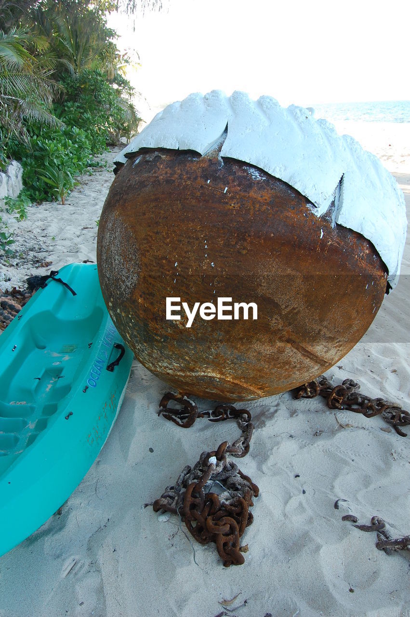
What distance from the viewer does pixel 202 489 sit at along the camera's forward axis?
1717mm

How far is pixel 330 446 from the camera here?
6.81 feet

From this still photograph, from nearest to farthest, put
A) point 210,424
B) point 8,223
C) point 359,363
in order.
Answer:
point 210,424 < point 359,363 < point 8,223

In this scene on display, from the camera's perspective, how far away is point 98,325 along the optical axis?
285cm

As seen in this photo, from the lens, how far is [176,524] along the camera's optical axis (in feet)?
5.65

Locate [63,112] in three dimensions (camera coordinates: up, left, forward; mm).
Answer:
(4462, 3208, 9234)

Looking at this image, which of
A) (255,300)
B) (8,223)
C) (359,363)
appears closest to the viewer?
(255,300)

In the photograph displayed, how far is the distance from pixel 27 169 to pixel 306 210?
6022 millimetres

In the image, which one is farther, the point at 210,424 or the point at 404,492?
the point at 210,424

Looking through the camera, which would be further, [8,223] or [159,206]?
[8,223]

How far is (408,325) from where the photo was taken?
3.41 meters

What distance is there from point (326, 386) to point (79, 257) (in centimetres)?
297

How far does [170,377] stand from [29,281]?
56.9 inches

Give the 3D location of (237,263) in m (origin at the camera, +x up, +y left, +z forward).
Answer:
(0.17, -0.12, 1.54)

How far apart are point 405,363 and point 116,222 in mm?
2189

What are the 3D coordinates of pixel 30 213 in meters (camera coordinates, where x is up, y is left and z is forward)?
(1.34, 2.46, 5.73)

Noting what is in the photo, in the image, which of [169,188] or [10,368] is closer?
[169,188]

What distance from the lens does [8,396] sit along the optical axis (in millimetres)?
2295

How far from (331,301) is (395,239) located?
38cm

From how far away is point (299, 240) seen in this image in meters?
1.54

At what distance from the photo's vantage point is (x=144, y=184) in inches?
66.5

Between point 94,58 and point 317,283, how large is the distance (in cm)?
1081

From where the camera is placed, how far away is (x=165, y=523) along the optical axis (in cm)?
172
